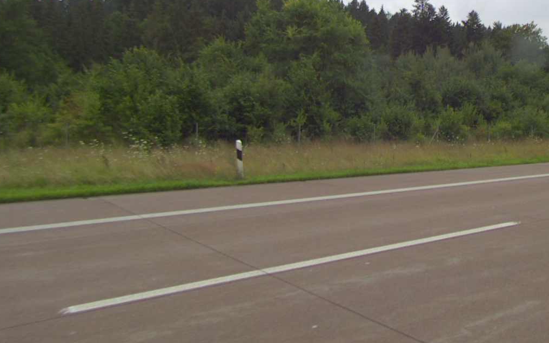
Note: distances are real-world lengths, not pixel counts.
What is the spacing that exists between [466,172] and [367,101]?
2002 cm

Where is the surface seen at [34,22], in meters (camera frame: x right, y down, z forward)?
(-29.45, -18.10, 71.59)

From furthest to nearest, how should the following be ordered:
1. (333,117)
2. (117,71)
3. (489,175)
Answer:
(333,117)
(117,71)
(489,175)

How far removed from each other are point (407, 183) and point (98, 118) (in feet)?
72.9

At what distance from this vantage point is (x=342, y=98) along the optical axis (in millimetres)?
35090

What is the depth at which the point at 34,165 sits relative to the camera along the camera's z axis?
17637mm

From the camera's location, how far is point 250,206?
9.46 m

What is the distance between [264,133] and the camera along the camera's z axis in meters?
30.9

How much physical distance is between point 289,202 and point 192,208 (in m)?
1.71

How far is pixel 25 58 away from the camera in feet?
232

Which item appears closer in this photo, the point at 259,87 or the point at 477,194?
the point at 477,194

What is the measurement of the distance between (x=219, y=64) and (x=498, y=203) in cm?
3143

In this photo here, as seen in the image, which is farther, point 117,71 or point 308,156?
point 117,71

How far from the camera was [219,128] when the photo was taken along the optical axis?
28.6 m

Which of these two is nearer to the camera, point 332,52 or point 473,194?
point 473,194

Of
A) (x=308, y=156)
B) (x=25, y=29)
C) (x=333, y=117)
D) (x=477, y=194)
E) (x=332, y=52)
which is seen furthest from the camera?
(x=25, y=29)

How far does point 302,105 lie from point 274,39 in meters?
7.13

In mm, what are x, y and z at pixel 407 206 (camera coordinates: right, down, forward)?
(2330, 606, 9213)

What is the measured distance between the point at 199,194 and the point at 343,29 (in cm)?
2586

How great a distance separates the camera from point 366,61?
38.8m

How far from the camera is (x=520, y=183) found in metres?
12.2

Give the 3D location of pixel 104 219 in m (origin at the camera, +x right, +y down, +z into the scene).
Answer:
(-2.47, 0.66, 8.59)

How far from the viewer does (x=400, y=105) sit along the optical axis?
3433cm
